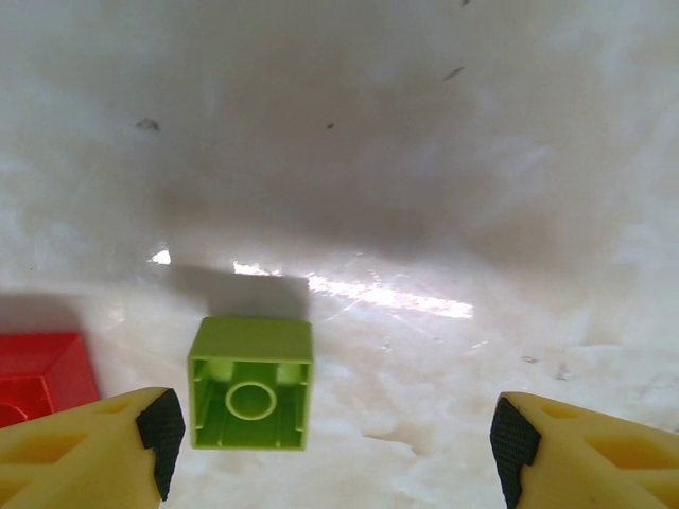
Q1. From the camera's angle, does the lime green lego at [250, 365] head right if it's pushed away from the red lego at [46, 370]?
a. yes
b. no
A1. a

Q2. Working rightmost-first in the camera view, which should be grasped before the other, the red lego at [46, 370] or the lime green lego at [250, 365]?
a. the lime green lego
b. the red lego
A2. a

